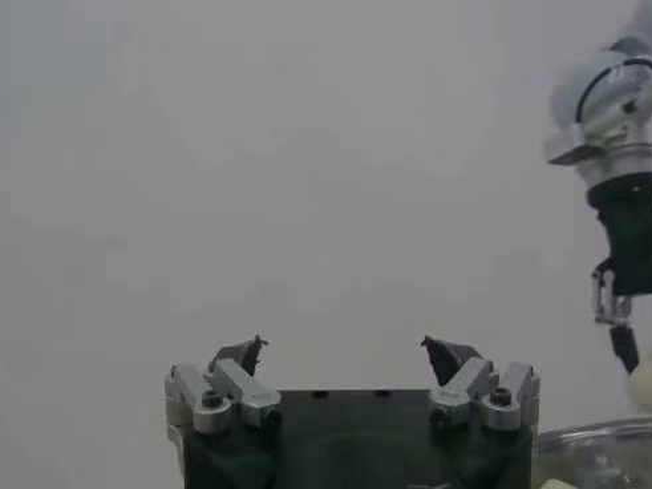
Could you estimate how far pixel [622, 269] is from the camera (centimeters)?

42 cm.

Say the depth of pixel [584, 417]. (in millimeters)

672 mm.

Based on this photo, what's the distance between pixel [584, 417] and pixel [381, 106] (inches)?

23 in.

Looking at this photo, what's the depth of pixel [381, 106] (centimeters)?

73 cm.

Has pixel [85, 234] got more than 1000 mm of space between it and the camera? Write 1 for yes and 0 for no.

0

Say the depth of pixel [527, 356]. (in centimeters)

69 cm.

